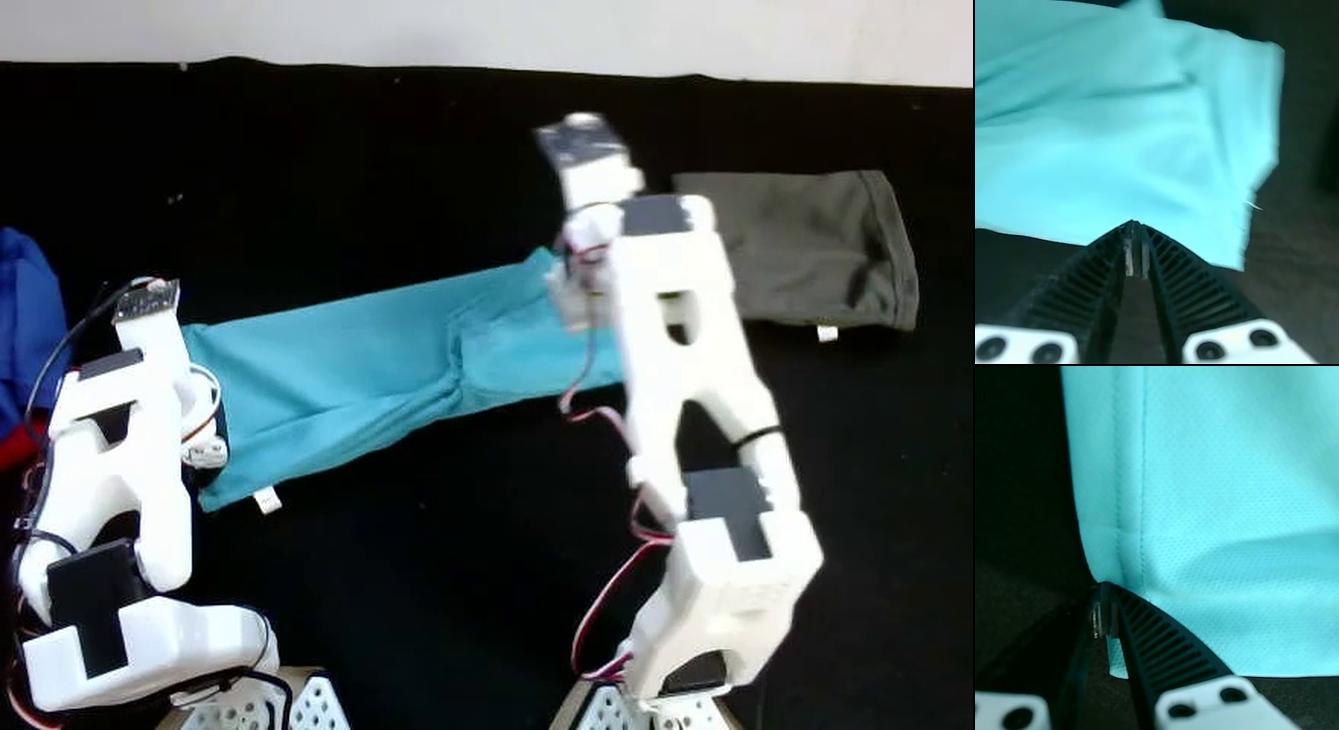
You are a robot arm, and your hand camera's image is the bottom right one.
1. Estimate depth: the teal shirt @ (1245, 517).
about 14.0 cm
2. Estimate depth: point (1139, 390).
about 11.8 cm
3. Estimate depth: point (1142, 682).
about 8.5 cm
